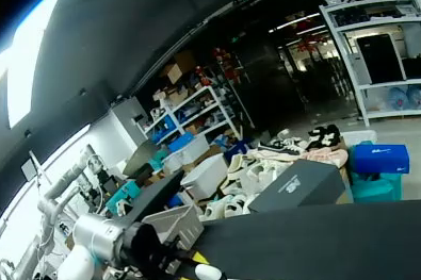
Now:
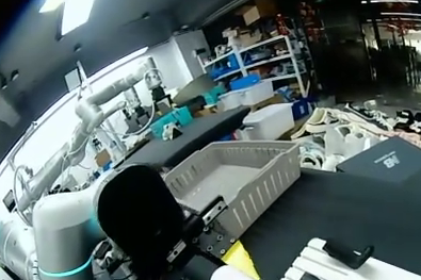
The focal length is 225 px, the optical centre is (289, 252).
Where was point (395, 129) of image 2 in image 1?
[308, 149]
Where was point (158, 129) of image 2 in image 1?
[113, 207]
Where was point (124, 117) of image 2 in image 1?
[82, 198]
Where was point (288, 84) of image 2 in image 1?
[222, 132]
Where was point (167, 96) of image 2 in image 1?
[111, 176]
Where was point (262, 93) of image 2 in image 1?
[198, 148]
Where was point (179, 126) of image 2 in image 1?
[130, 200]
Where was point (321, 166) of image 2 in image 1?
[242, 209]
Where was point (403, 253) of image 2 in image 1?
[262, 268]
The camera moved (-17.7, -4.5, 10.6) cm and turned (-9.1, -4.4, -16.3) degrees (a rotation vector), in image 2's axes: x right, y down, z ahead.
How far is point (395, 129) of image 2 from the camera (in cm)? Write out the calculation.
In image 1: (308, 149)
Lens distortion: too large to triangulate
Depth by eye ~ 95.8 cm
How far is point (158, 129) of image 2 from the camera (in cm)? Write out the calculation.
In image 1: (113, 207)
Lens distortion: too large to triangulate
Depth by eye ~ 155.2 cm
